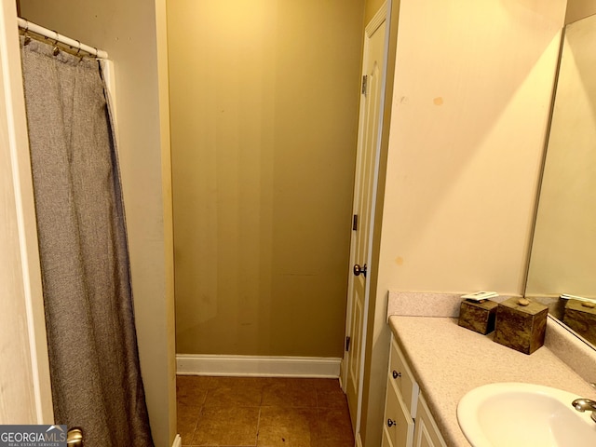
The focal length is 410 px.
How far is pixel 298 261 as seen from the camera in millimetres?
2627

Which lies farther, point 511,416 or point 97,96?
point 97,96

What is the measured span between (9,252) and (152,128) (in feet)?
3.58

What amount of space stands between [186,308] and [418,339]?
5.48 ft

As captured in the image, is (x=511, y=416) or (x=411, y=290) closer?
(x=511, y=416)

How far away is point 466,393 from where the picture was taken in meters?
1.16

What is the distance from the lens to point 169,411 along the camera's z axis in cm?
194

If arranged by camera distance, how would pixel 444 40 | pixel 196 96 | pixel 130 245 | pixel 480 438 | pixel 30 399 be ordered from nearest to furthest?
pixel 30 399 < pixel 480 438 < pixel 444 40 < pixel 130 245 < pixel 196 96

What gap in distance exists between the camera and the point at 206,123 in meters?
2.44

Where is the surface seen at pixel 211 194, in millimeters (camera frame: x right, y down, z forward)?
(-527, -179, 2523)

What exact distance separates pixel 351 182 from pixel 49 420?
202cm

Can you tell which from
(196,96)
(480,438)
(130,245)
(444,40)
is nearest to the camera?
(480,438)

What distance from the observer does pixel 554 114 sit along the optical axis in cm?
150

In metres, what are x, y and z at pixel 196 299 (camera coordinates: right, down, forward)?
(-0.65, 0.49, 2.66)

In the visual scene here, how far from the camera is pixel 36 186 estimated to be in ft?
4.10

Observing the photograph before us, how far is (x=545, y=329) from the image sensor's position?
4.77 ft

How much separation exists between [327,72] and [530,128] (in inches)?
49.0

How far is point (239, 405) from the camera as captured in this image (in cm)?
250

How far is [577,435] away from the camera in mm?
1054

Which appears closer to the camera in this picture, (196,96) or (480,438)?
(480,438)

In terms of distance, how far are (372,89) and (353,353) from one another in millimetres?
1447

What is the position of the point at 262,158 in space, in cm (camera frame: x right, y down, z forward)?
(-22, -39, 249)

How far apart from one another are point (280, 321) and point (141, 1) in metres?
1.94
